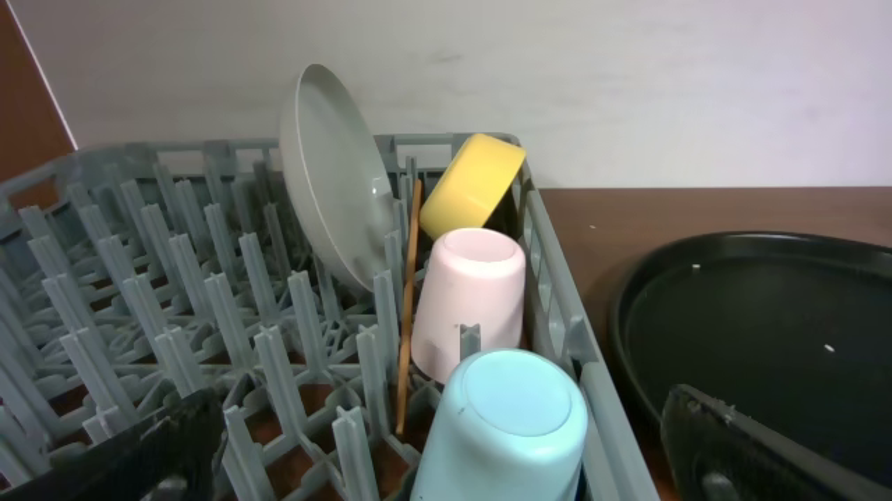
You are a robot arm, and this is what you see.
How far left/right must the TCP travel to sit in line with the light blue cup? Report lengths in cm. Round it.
2 centimeters to the right.
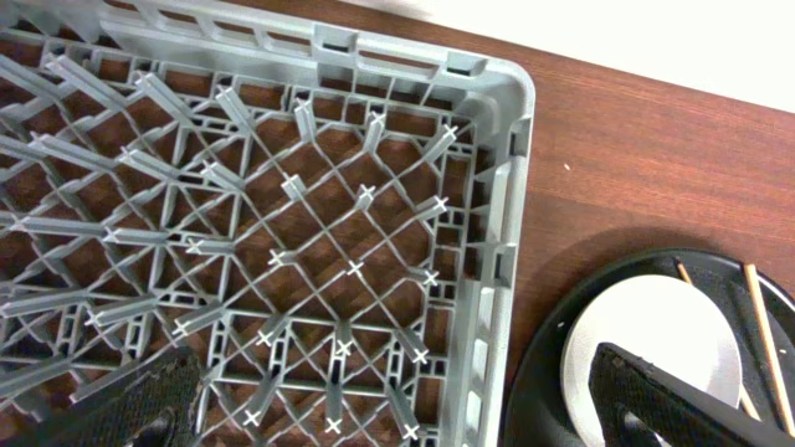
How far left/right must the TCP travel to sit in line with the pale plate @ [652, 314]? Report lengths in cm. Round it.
25 centimeters to the right.
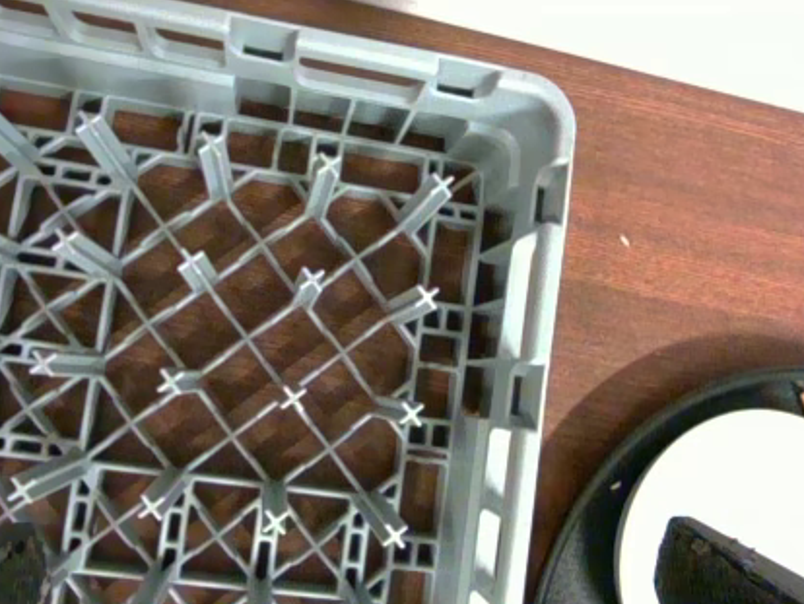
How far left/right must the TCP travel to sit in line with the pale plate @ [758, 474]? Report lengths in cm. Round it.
25 centimeters to the right.
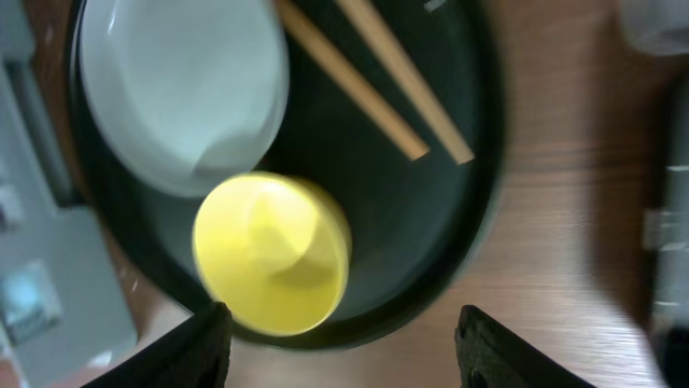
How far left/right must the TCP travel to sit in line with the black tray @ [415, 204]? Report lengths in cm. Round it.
5 centimeters to the right.
